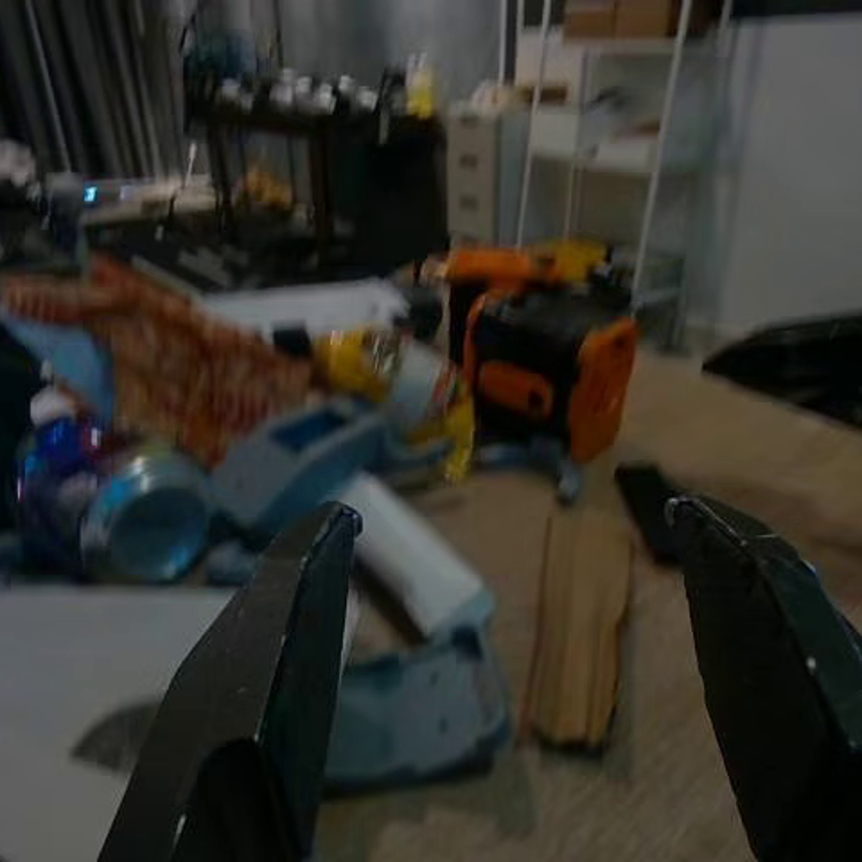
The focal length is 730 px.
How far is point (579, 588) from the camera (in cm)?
33.6
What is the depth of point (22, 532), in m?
0.341
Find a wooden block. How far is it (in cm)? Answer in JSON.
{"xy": [582, 622], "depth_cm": 31.5}
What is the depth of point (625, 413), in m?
0.502
